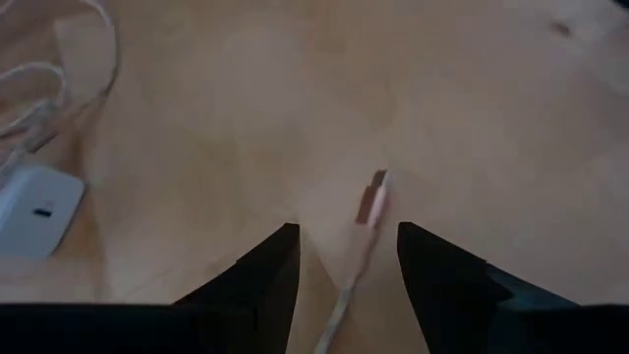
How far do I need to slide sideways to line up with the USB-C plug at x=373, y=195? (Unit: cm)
right: 1.4 cm
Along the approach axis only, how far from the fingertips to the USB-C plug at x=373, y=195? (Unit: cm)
2.7 cm
